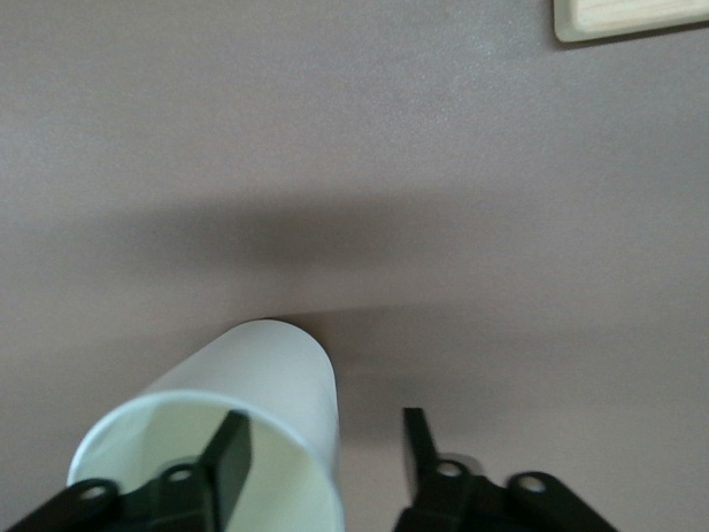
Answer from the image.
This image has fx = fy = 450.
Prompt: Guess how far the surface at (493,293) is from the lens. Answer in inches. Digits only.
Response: 7.2

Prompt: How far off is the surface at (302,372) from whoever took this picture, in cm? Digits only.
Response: 15.7

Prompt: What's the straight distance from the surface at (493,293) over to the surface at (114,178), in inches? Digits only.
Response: 6.4

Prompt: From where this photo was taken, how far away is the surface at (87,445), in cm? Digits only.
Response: 11.9

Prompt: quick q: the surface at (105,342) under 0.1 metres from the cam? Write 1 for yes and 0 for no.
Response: 0

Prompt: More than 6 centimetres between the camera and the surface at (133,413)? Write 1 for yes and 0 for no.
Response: 1

